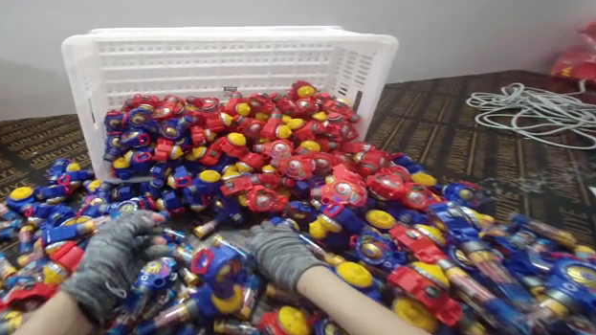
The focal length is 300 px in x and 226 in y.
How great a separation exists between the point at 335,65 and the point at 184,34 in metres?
0.393

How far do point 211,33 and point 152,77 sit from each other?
0.210m

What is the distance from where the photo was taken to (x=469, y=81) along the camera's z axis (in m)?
1.556

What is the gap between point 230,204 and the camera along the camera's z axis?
62.3 cm

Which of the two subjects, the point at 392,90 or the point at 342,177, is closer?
the point at 342,177

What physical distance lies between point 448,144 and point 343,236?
58.9 centimetres

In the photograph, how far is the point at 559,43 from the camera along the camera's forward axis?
1493 millimetres

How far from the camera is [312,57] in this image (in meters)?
0.742

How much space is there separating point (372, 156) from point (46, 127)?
101.4 centimetres

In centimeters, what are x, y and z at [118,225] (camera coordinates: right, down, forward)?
(-18.6, 8.7, 30.8)

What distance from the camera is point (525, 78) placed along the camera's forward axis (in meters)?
1.683

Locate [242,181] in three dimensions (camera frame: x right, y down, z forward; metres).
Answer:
(-0.102, 0.038, 0.586)

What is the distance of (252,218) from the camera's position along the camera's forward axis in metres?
0.647

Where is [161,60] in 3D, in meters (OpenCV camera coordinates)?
(-0.296, -0.313, 0.590)

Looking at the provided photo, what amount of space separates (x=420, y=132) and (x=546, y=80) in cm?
97.1

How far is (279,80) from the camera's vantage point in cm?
75.6

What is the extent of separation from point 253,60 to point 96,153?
1.516 feet

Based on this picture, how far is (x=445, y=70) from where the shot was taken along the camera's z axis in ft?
5.132

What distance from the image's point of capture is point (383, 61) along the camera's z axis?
61.9cm
